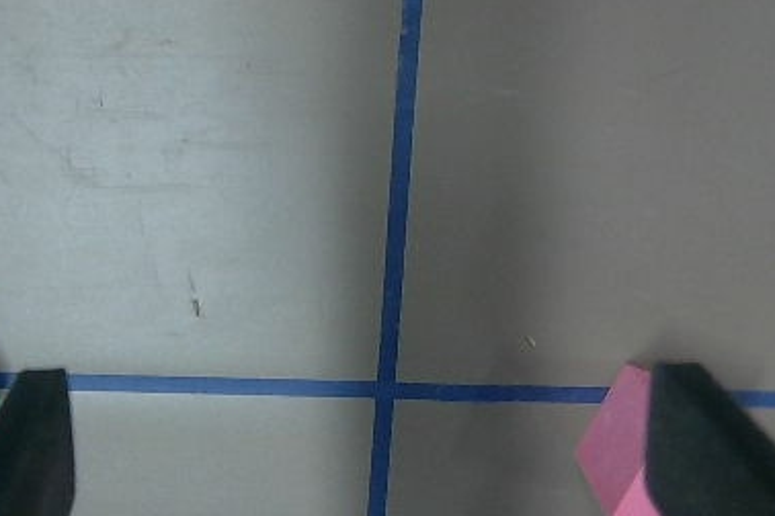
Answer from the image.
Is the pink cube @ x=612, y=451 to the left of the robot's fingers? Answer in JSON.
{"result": false}
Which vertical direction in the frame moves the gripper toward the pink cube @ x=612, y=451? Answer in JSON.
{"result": "down"}
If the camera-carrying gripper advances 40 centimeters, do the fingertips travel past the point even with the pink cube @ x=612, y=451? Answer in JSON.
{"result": true}
